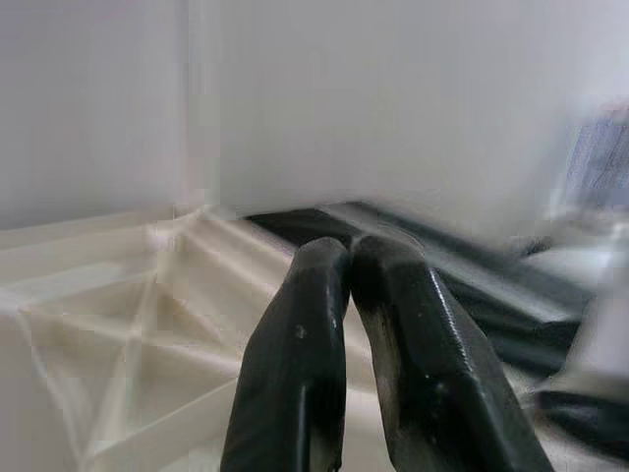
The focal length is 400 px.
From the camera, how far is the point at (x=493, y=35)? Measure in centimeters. 79.7
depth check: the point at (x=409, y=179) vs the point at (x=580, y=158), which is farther point at (x=580, y=158)
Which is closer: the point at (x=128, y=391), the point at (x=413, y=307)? point at (x=413, y=307)
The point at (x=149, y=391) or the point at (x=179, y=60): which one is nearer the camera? point at (x=149, y=391)
